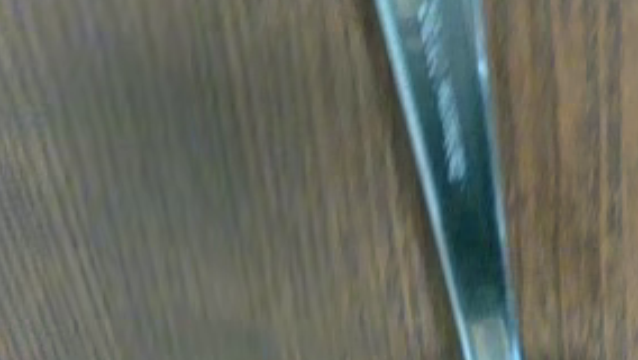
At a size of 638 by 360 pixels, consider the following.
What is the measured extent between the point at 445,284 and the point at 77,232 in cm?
6.6

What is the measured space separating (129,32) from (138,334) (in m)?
0.055

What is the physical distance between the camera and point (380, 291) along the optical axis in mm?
114

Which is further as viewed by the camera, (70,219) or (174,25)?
(70,219)

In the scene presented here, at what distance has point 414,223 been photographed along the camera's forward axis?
0.352ft

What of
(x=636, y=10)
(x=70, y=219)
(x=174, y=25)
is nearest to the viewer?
(x=636, y=10)

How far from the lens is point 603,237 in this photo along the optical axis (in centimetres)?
9.5

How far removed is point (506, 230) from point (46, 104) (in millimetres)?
77

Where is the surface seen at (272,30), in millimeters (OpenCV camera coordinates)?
(-6, -21, 106)

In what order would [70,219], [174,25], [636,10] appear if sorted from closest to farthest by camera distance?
1. [636,10]
2. [174,25]
3. [70,219]

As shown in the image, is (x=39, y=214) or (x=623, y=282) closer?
(x=623, y=282)

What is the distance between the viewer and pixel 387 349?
0.118 metres

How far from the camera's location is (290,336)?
0.125m

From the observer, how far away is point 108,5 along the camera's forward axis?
11.6 centimetres

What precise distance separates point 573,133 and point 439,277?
3.1 cm

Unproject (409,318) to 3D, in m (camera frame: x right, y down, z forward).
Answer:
(0.014, 0.021, 0.114)

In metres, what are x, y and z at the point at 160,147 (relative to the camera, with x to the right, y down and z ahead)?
(-0.024, -0.005, 0.122)

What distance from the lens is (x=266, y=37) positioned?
107 millimetres

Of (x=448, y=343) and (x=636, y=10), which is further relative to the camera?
(x=448, y=343)

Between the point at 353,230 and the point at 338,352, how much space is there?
23mm

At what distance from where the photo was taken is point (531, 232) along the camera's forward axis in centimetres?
10.0

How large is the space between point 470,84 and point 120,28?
2.17 inches

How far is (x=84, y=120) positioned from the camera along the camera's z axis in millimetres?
127
